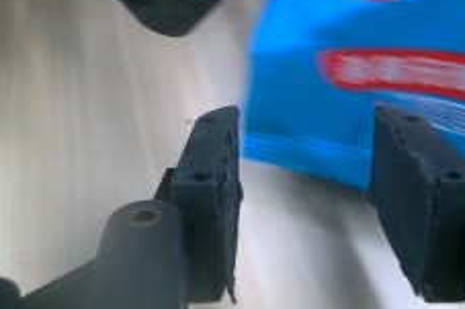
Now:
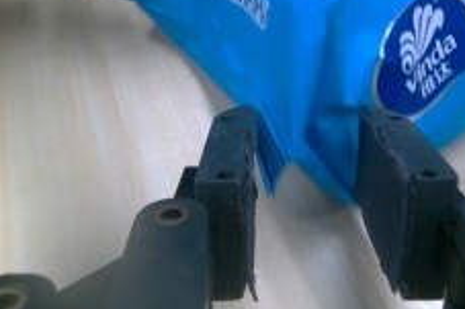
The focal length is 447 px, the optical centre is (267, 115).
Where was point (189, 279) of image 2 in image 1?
on the gripper
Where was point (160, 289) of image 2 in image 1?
on the gripper
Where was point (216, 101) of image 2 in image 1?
out of view
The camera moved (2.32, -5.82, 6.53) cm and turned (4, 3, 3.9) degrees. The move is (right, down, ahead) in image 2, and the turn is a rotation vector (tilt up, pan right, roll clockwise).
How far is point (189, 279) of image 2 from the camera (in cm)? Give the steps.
In image 1: it moves with the camera, so can't triangulate
Depth by eye ≈ 5.2 cm
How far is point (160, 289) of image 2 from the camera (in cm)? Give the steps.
In image 1: it moves with the camera, so can't triangulate
Depth by eye ≈ 5.1 cm
